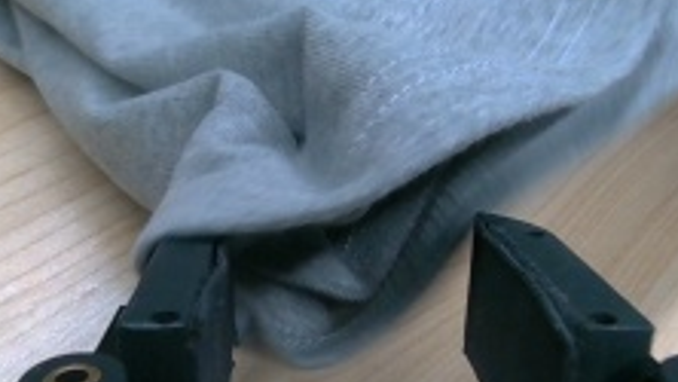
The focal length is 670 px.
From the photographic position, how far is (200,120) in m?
0.116

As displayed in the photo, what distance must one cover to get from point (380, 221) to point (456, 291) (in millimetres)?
70

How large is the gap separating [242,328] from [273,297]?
0.016 meters

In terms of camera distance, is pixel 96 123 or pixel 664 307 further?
pixel 664 307

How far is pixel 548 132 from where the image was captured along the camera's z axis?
0.332ft

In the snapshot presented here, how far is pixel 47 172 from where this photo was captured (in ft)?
0.541

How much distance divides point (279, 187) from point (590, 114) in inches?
1.91

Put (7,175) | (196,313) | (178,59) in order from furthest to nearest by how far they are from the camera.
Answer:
(7,175)
(178,59)
(196,313)

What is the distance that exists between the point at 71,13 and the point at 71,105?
2.1 cm

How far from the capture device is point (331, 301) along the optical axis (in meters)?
0.112

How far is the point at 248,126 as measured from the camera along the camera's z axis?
11.0 centimetres

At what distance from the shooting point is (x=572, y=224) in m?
0.187

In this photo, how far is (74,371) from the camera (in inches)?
2.66

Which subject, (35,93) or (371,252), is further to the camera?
(35,93)

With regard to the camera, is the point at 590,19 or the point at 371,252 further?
the point at 590,19

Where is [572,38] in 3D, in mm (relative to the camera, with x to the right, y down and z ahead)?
(44, -29, 132)

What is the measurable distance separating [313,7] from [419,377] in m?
0.086

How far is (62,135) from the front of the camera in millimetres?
173

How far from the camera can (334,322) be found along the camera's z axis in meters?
0.113

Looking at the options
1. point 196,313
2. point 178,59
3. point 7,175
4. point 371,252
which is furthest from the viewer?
point 7,175

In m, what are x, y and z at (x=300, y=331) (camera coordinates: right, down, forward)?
(-0.007, 0.024, 0.113)

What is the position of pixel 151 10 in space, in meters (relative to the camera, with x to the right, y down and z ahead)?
(-0.043, -0.041, 0.150)

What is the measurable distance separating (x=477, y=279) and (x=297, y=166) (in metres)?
0.033
